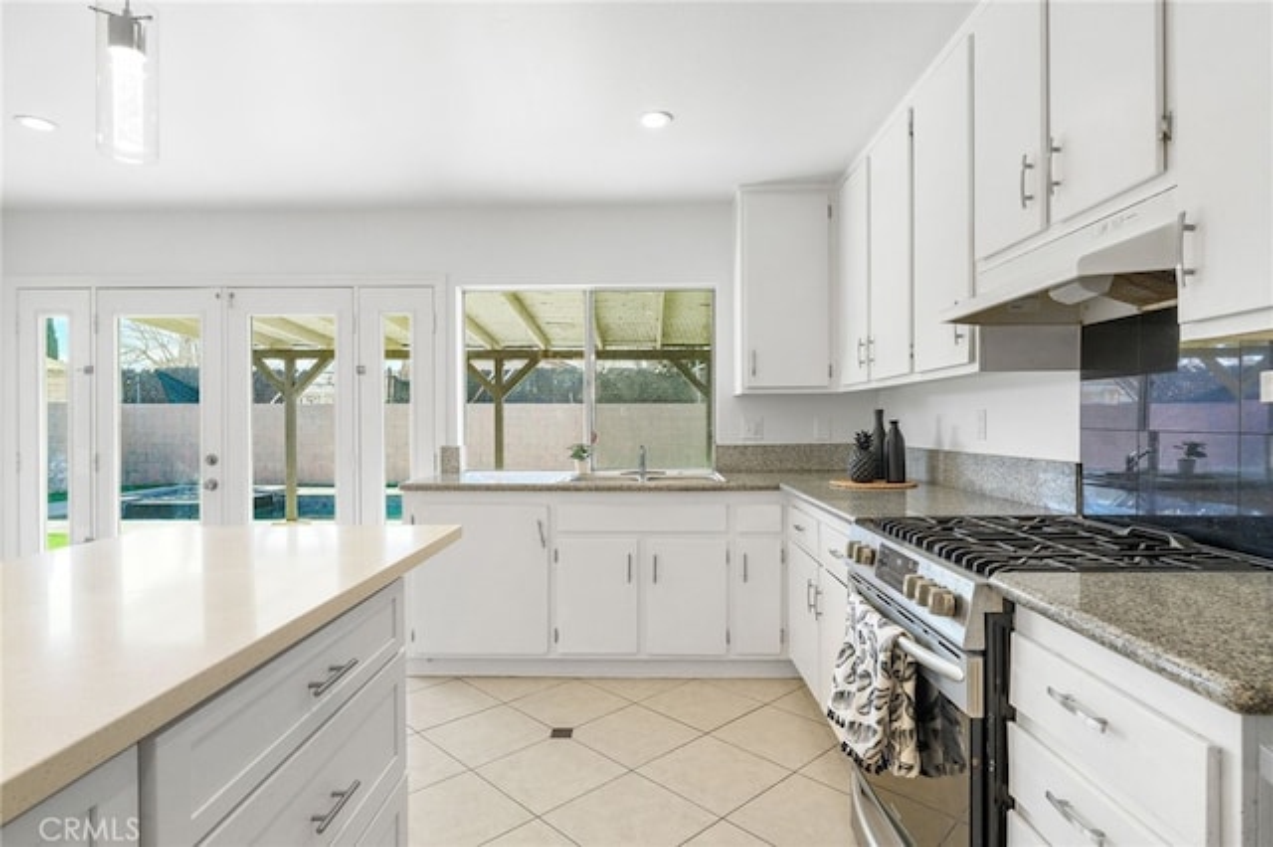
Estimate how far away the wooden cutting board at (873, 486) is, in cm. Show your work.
Opposite edges: (828, 484), (918, 485)
Physical size ≈ 39.4 cm
Size in pixels = sqrt((918 - 828)^2 + (485 - 484)^2) = 90 px
Focal length ≈ 650 px
Distance from the camera = focal length * physical size / size in pixels = 650 * 39.4 / 90 = 284.6 cm
